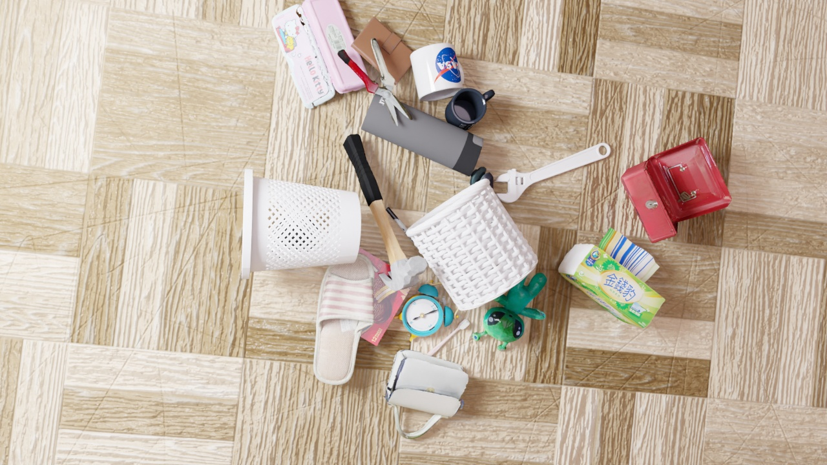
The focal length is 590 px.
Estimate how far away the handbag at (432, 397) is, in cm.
119.0
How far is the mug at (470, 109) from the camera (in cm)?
121.1
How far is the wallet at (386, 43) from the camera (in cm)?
120.7
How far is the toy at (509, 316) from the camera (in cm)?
122.4
